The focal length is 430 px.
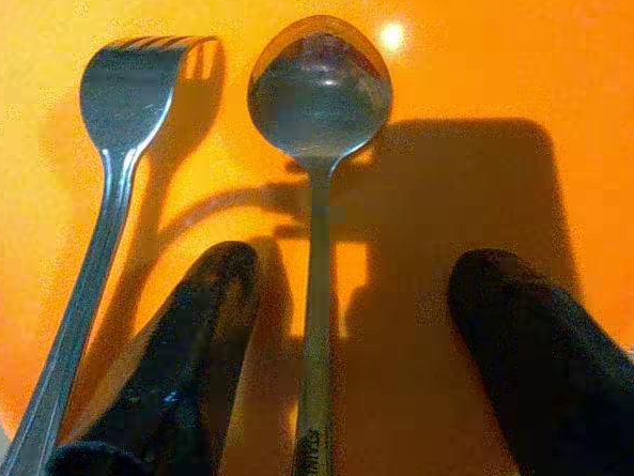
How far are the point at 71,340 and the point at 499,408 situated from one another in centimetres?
8.6

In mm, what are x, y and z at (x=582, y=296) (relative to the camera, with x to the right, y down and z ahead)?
(59, 13, 96)

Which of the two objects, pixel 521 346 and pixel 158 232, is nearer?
pixel 521 346

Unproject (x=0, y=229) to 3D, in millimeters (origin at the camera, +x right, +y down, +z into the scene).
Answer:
(-87, -2, 117)

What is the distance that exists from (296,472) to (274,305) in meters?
0.040

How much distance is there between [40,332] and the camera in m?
0.106

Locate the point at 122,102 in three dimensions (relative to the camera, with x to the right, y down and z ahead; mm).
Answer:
(-48, -33, 105)

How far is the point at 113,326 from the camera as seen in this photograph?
102 millimetres

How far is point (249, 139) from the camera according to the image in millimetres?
121

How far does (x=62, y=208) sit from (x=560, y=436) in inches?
4.93

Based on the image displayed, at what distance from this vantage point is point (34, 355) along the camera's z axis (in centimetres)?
10.3

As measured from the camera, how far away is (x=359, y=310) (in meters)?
0.101

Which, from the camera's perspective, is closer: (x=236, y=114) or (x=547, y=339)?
(x=547, y=339)

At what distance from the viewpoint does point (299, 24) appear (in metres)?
0.123

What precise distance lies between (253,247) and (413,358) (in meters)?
0.047

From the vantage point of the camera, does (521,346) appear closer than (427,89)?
Yes

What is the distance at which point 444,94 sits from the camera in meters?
0.118

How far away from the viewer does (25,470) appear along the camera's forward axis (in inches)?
3.09

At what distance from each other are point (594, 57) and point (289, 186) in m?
0.089

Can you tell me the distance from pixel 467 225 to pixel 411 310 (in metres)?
0.025

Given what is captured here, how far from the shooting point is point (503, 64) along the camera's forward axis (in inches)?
4.67
